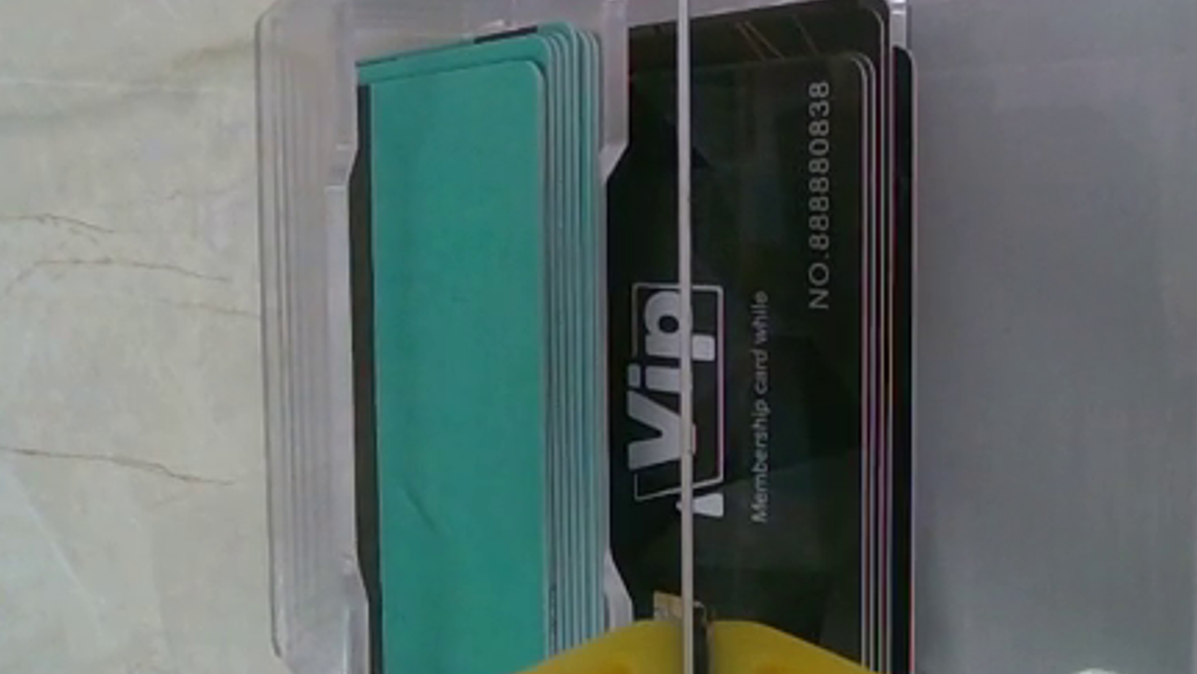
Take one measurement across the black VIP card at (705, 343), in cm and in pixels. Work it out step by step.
Physical size ≈ 3.1 cm
Edges: (610, 343), (863, 343)
Size in pixels = 863 - 610 = 253 px
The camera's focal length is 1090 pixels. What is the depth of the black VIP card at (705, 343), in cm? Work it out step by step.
Depth = focal length × physical size / size in pixels = 1090 × 3.1 / 253 = 13.4 cm
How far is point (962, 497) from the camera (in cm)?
12.8
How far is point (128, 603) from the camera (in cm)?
17.2
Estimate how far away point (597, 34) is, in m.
0.13
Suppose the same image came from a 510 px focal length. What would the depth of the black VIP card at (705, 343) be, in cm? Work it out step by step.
Depth = focal length × physical size / size in pixels = 510 × 3.1 / 253 = 6.2 cm
